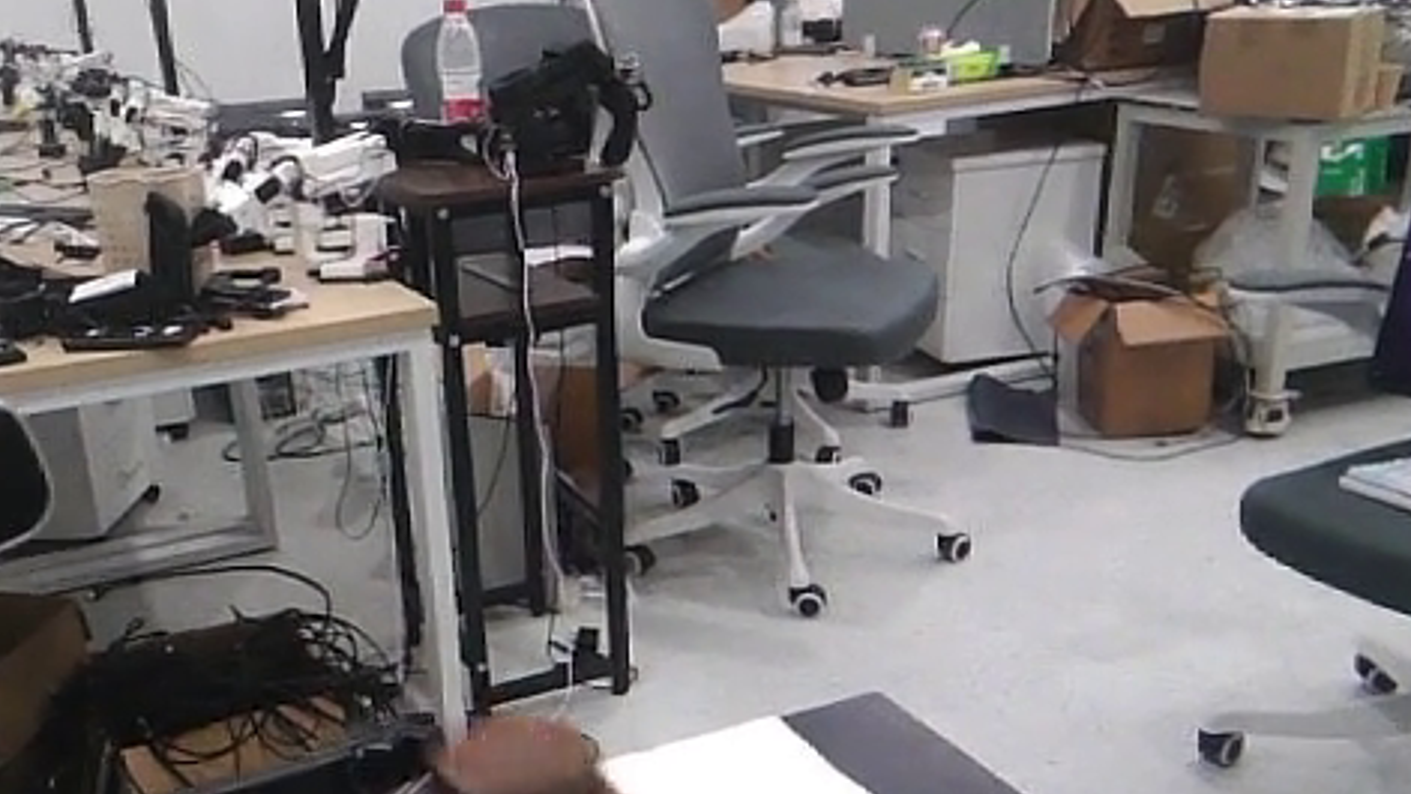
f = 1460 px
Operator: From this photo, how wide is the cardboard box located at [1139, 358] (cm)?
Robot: 32.9
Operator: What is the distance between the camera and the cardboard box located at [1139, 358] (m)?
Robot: 3.220
